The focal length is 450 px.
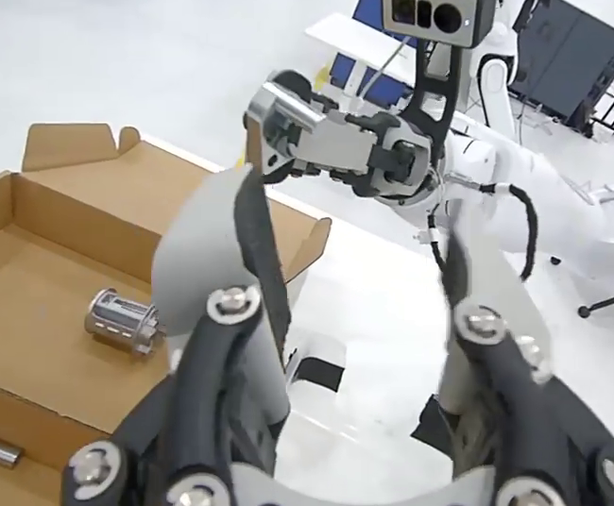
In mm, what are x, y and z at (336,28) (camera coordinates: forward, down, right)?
(2273, -1173, 150)

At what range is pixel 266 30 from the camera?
3.924 metres

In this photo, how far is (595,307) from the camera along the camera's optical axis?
2.216 meters

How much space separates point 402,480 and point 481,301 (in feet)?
1.380

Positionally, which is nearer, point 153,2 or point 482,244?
point 482,244

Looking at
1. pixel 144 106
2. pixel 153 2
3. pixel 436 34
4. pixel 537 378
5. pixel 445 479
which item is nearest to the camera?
pixel 537 378

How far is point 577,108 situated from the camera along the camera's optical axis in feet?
16.596

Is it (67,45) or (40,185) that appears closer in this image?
(40,185)

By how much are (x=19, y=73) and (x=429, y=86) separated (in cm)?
230.2

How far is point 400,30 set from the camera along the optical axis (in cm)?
27.0

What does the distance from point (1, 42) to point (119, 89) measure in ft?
1.898

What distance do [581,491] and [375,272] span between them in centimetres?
64.3

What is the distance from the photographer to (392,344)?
595 millimetres

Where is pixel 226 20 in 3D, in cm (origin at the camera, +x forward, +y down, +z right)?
(375.6, -196.9, -69.2)

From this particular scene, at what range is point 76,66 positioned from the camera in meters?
2.253

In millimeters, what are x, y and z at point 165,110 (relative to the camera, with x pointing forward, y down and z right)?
(2251, -698, -693)

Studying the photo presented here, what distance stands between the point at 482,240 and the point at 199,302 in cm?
6.7

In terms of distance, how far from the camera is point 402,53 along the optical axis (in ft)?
7.782

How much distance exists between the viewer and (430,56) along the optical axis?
11.40 inches

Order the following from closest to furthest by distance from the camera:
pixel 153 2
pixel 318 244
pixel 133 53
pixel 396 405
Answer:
pixel 396 405 → pixel 318 244 → pixel 133 53 → pixel 153 2

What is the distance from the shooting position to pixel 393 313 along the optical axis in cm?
64.3

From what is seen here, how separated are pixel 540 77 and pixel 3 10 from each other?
496.1 centimetres

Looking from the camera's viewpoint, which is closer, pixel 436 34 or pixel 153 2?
pixel 436 34
